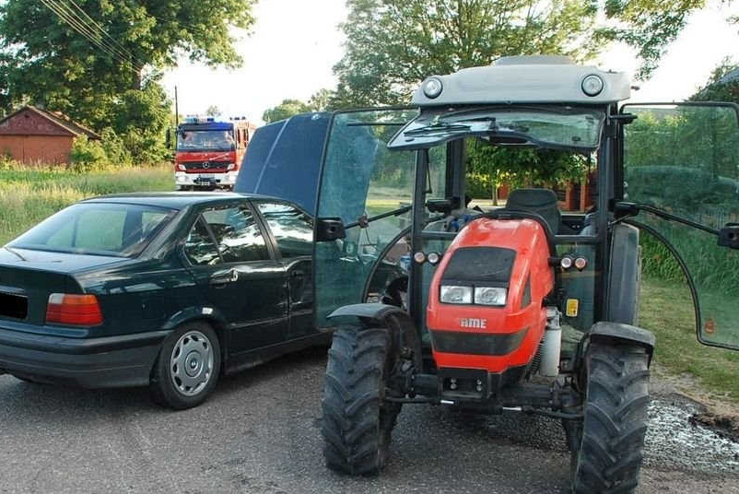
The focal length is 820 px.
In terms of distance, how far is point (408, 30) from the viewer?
3641 cm

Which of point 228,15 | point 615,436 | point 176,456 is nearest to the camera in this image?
point 615,436

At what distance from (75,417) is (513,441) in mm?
3028

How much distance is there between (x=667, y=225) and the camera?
19.1 feet

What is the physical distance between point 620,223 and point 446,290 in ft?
5.64

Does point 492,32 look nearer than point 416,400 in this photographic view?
No

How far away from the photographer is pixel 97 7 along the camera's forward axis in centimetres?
4576

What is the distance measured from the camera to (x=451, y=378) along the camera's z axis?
4333 millimetres

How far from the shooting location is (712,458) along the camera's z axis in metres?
5.12

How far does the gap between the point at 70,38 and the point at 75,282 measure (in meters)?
45.7

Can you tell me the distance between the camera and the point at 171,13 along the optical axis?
4779 centimetres

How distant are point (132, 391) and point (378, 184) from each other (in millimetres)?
2529

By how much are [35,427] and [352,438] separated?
2382 millimetres

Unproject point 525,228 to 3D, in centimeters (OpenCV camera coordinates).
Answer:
(91, -11, 479)

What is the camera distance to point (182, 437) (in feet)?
17.4

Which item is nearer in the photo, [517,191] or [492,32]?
[517,191]

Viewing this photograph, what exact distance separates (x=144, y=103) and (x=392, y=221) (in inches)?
1819

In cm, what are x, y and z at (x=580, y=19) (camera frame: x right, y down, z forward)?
(908, -976, 3556)

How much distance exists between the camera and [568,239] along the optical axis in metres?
5.00

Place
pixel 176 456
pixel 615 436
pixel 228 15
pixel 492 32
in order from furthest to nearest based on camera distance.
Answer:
pixel 228 15, pixel 492 32, pixel 176 456, pixel 615 436

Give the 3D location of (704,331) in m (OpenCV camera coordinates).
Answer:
(2.17, 0.55, 5.35)

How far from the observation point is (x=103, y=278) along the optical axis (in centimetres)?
544

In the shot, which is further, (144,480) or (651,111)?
(651,111)
